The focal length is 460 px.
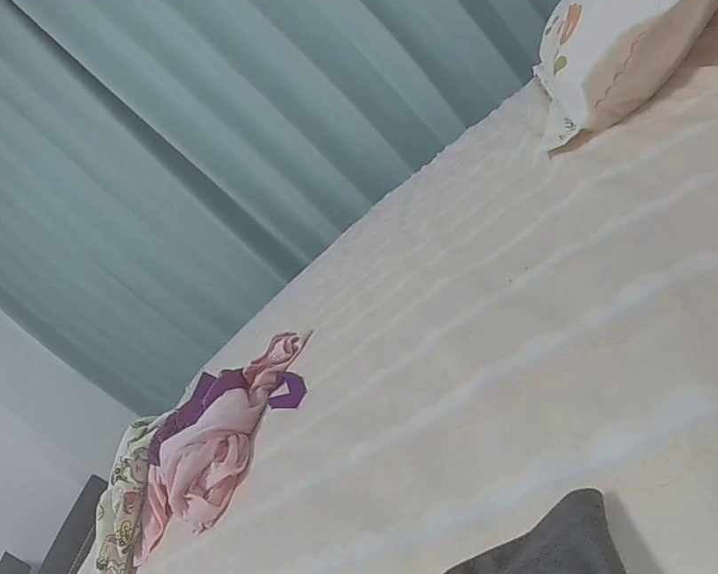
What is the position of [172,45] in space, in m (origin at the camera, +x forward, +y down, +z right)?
(1.539, -0.812, -0.643)

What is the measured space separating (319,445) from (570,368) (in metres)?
0.229

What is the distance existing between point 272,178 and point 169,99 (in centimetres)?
46.6

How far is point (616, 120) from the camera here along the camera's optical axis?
37.8 centimetres

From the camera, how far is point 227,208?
1.831 meters

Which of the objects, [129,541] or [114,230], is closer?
[129,541]

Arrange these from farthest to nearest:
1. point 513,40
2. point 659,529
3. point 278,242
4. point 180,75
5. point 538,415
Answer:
point 278,242 > point 180,75 > point 513,40 > point 538,415 > point 659,529

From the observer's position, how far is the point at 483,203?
483 millimetres

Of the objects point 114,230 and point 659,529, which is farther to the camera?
point 114,230

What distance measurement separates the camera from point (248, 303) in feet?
6.527

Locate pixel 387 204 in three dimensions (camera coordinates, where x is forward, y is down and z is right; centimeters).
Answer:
(109.1, -18.9, 6.2)

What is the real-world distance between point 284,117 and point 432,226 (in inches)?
45.61

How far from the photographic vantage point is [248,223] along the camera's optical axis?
6.047ft

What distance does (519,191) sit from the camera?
0.420 meters

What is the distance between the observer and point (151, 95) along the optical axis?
5.428ft

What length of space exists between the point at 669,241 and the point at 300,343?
538 millimetres

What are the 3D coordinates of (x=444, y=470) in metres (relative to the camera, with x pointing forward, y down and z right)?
(0.207, 0.087, 0.039)

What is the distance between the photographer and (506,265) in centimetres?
32.2

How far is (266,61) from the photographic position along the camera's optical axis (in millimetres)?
1492

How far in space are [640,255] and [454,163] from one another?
0.643 m

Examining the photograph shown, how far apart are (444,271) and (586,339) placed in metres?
0.226

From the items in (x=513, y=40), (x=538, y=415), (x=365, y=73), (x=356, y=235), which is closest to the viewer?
(x=538, y=415)
